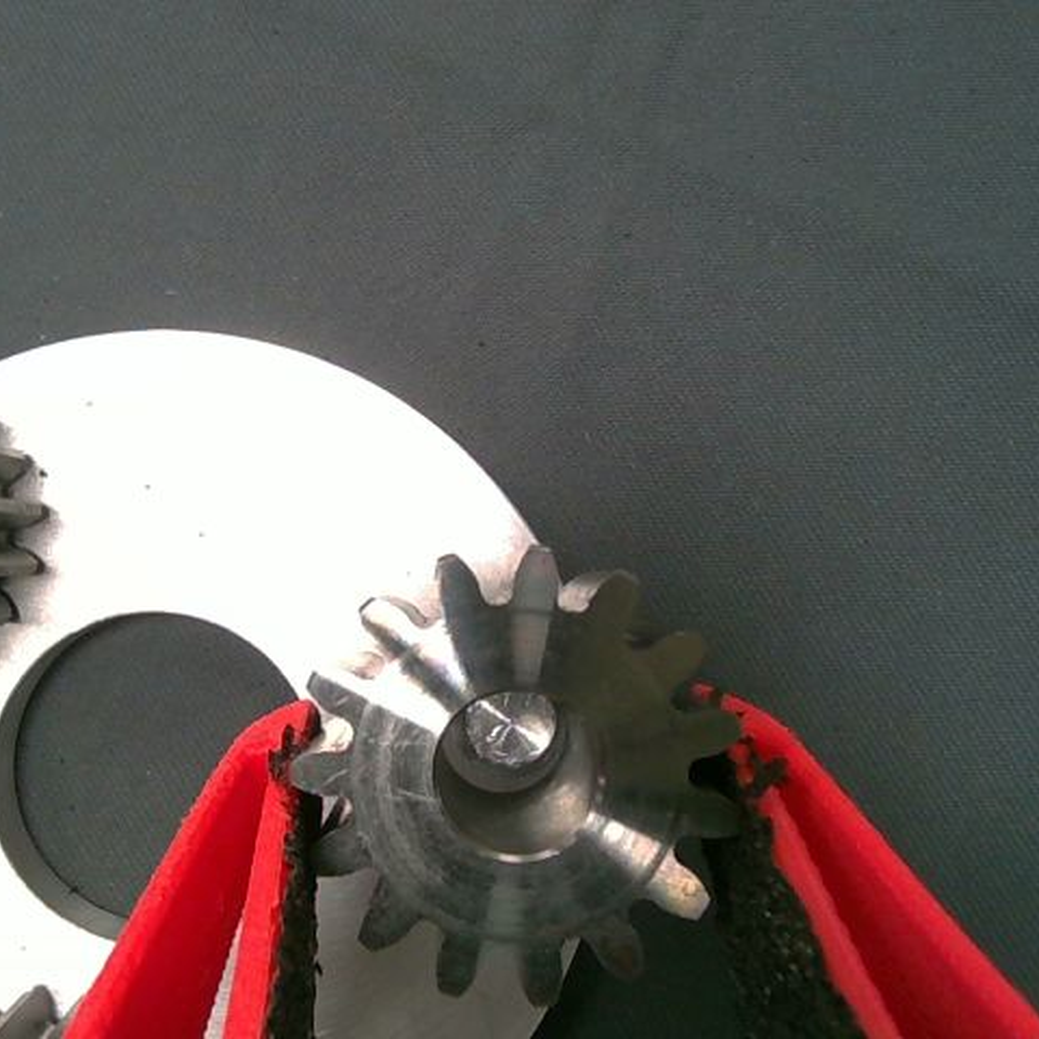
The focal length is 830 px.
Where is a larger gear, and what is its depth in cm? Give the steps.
Position in the image: (576, 784)
Opposite edges: (440, 598), (602, 962)
Apparent size = √((602 − 440)² + (962 − 598)²) = 398 px
Actual size ≈ 3.6 cm
Distance from the camera = focal length × actual size ÷ apparent size = 830 × 3.6 ÷ 398 = 7.5 cm
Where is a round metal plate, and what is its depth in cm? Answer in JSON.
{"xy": [239, 485], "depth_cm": 12.8}
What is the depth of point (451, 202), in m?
0.139
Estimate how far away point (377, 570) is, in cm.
12.7
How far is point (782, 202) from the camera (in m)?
0.139
